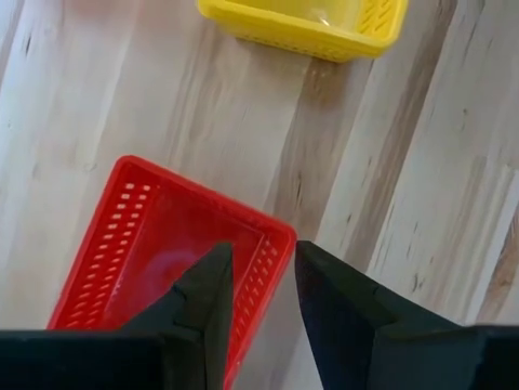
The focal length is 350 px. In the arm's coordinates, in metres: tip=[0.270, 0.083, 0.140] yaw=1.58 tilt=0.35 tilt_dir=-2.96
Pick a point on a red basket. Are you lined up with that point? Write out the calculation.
Red basket: pixel (163, 260)
Where the gripper would land: (264, 229)
Error right in the picture ≈ -0.075 m
Error up in the picture ≈ -0.027 m
Picture right, in the arm's axes = (cos(yaw), sin(yaw)) = (cos(1.58), sin(1.58)) = (-0.009, 1.000)
Picture up, in the arm's axes = (-sin(yaw), cos(yaw)) = (-1.000, -0.009)
Move = error right · picture right + error up · picture up = -0.075 · (-0.009, 1.000) + (-0.027) · (-1.000, -0.009) = (0.028, -0.075) m
Target = tip + move = (0.270, 0.083) + (0.028, -0.075) = (0.298, 0.008) m
Distance to move = √(0.028² + (-0.075)²) = 0.080 m
Lined up (within 0.02 m)? 0.080 ≥ 0.02, so no
